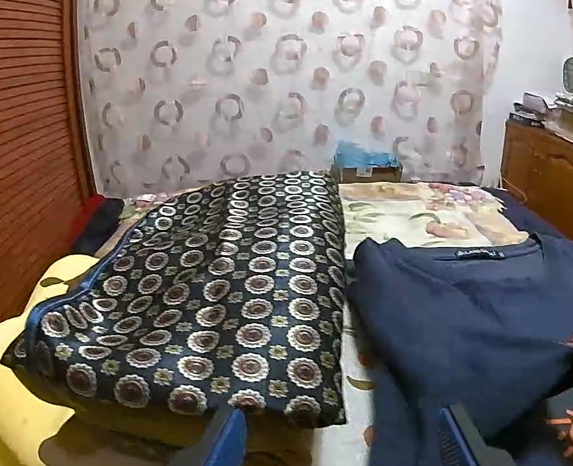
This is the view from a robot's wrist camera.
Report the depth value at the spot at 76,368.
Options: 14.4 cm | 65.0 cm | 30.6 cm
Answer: 14.4 cm
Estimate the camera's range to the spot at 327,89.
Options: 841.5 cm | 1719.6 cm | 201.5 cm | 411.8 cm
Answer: 201.5 cm
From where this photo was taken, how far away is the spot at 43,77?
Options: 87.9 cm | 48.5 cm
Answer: 87.9 cm
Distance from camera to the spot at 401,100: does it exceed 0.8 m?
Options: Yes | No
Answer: Yes
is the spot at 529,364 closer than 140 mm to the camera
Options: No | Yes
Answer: No
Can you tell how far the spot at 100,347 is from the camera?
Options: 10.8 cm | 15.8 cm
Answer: 15.8 cm
